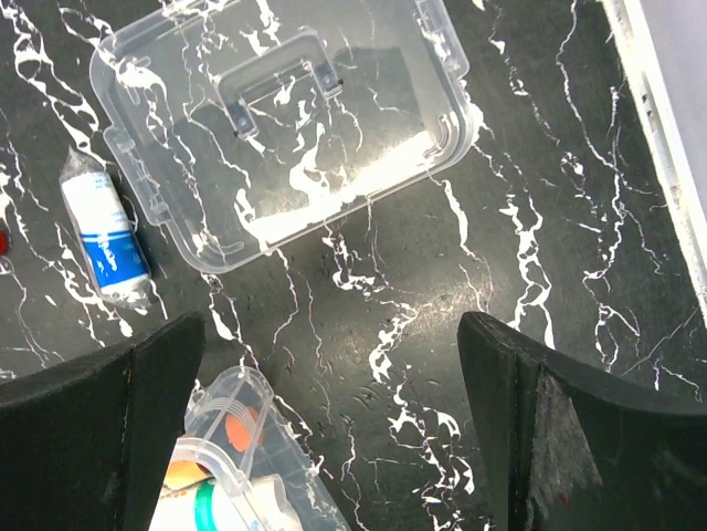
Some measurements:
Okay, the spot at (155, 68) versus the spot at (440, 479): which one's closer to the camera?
the spot at (155, 68)

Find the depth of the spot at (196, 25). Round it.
30 cm

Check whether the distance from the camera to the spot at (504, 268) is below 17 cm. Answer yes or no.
no

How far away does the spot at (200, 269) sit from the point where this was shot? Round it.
33 cm

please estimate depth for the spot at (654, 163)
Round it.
31 cm

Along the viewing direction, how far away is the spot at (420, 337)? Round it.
34 cm

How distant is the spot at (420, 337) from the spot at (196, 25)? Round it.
28 cm

